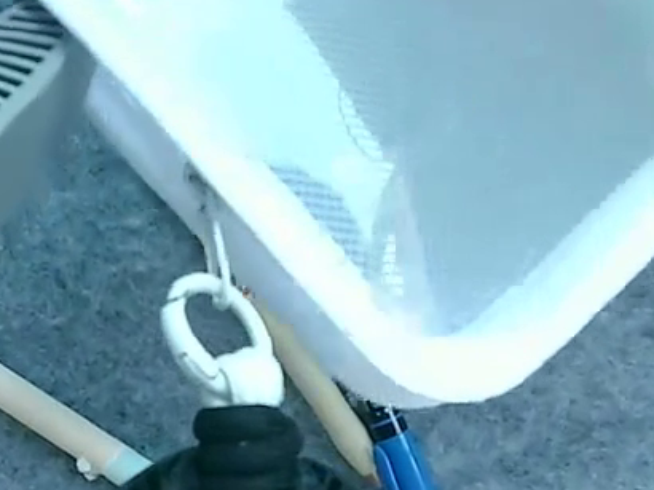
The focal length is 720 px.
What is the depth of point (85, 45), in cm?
13.9
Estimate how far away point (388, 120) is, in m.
0.216
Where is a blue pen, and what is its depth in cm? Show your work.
Position in the image: (412, 489)
Edges: (384, 488), (430, 469)
Span in the image = √((430 - 384)² + (488 - 469)²) = 50 px
Physical span ≈ 1.5 cm
Distance from the camera = focal length · physical span / span in the image = 720 · 1.5 / 50 = 21.6 cm
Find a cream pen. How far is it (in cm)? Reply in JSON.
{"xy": [31, 409], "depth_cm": 23.1}
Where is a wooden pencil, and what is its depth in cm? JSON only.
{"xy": [316, 393], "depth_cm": 22.1}
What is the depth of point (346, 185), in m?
0.215
